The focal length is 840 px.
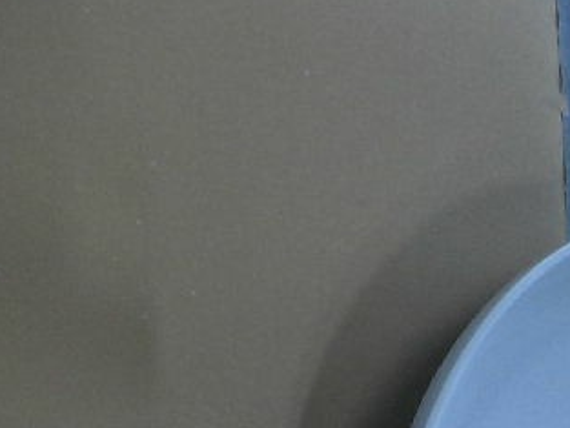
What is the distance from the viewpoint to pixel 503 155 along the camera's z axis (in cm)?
26.7

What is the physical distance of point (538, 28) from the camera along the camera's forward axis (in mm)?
274

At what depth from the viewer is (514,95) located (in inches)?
10.61

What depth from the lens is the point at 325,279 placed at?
0.239 m

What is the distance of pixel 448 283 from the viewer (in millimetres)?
257

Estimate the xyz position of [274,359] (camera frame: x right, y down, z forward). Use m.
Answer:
(-0.003, 0.039, 0.232)

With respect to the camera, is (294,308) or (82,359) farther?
(294,308)

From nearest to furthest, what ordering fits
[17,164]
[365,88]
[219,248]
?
[17,164] < [219,248] < [365,88]

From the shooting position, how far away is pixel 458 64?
26.0 centimetres

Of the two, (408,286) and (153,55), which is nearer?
(153,55)

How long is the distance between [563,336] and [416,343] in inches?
1.92

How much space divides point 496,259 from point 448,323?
26mm

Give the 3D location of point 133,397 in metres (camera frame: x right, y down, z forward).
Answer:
(-0.038, 0.046, 0.215)

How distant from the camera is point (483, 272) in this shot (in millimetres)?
263

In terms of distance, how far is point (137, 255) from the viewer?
0.708 ft

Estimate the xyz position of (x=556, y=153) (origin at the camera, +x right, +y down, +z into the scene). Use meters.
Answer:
(0.088, -0.020, 0.276)

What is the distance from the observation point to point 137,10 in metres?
0.216

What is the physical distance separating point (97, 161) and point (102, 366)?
51 mm

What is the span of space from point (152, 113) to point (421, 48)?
0.088m

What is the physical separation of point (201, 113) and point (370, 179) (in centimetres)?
5.5

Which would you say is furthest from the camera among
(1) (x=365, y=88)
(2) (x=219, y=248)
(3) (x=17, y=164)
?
(1) (x=365, y=88)

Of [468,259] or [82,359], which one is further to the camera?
[468,259]

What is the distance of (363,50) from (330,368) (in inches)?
3.60
